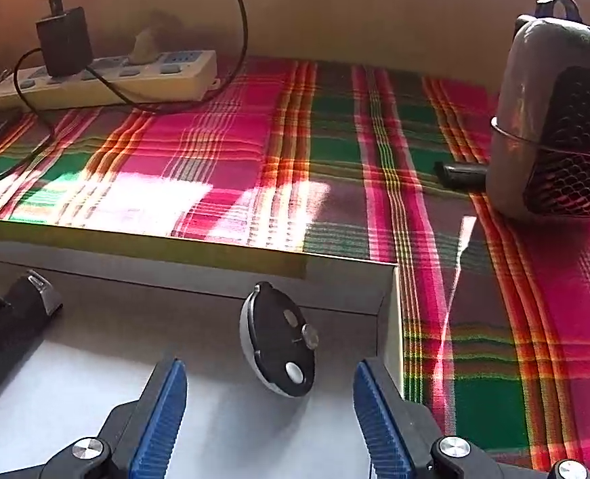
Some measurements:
Check: the surface at <417, 440> nearer than 3 centimetres to camera? Reply YES or NO.
NO.
Check: the surface at <397, 419> nearer than 20 centimetres to camera? Reply YES or NO.
YES.
Check: the surface at <110, 102> nearer than 63 centimetres to camera? Reply YES or NO.
YES.
Check: the surface at <122, 259> nearer than 43 centimetres to camera? Reply YES or NO.
YES.
Check: the surface at <434, 261> nearer than 52 centimetres to camera? Reply YES or NO.
YES.
Check: the surface at <390, 108> nearer than 50 centimetres to camera? Reply YES or NO.
YES.
Find the real distance, not the image one, between the surface at <417, 440> and the surface at <434, 261>. Tell me briefly.
Estimated: 15.6 centimetres.
At what distance from the camera does the surface at <50, 372> appear? Tell me briefly.
Approximately 15.9 centimetres.
